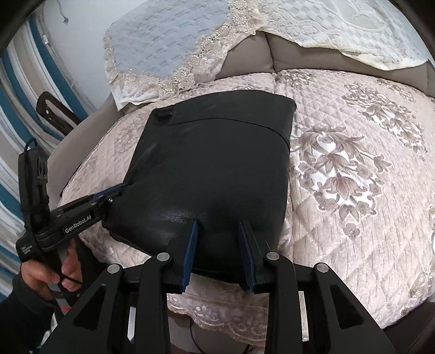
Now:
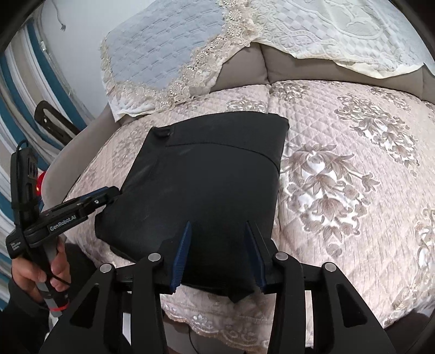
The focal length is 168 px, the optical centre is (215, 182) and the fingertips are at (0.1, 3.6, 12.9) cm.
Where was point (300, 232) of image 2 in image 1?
[314, 211]
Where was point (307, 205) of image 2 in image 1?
[321, 183]
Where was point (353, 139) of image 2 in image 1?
[361, 123]
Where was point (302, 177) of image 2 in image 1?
[313, 156]
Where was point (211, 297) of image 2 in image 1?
[218, 285]
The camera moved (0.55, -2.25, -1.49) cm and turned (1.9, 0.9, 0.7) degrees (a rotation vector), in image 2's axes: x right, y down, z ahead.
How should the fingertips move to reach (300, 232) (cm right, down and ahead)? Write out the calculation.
In image 1: (314, 211)
Lens distortion: too large to triangulate
Depth ≈ 16.3 cm
Right of the camera ≈ 9.3 cm
Down from the camera ≈ 5.6 cm
Offset = (right, down, depth) − fingertips = (9.3, 5.6, 16.3) − (0.1, 3.6, 12.9) = (9.2, 2.0, 3.4) cm
Would closing now pinch that exact spot? no
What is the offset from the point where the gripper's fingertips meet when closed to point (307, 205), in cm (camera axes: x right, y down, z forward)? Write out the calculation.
In image 1: (321, 183)
Lens distortion: too large to triangulate
Depth ≈ 17.8 cm
Right of the camera ≈ 11.0 cm
Down from the camera ≈ 2.8 cm
Offset = (right, down, depth) − fingertips = (11.0, 2.8, 17.8) − (0.1, 3.6, 12.9) = (10.9, -0.8, 4.9) cm
Would closing now pinch that exact spot? no
